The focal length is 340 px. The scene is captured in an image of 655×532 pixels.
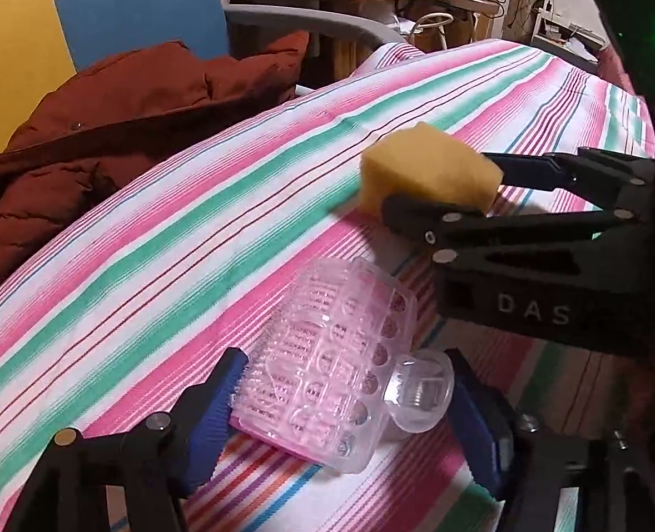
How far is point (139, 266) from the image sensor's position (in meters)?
0.15

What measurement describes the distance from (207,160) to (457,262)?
0.558 ft

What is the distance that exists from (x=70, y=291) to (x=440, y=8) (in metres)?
1.87

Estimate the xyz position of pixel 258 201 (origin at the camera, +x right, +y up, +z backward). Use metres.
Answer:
(-0.036, 0.034, -0.176)

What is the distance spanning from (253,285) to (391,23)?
97.7 cm

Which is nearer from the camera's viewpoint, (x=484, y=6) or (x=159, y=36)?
(x=159, y=36)

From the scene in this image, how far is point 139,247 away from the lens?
0.515ft

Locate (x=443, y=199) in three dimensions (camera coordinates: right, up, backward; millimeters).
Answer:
(51, 29, -142)

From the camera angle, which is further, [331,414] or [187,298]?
[187,298]

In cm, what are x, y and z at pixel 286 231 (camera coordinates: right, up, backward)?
(-2.0, 1.7, -16.4)

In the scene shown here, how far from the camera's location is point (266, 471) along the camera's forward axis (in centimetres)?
10.0

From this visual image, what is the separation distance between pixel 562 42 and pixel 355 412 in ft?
9.03

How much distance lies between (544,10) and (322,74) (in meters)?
2.23

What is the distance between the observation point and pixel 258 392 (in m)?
0.09

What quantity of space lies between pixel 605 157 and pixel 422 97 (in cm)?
17.3

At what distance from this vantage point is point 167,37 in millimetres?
552

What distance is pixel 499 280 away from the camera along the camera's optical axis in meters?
0.08

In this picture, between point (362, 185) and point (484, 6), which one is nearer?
point (362, 185)

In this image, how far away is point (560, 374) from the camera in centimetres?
11.8

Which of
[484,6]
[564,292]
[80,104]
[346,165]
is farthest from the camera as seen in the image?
[484,6]

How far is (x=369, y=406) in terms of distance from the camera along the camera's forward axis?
9.0 centimetres

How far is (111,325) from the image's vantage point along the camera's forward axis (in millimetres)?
130

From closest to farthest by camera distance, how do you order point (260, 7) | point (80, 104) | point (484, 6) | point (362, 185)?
1. point (362, 185)
2. point (80, 104)
3. point (260, 7)
4. point (484, 6)
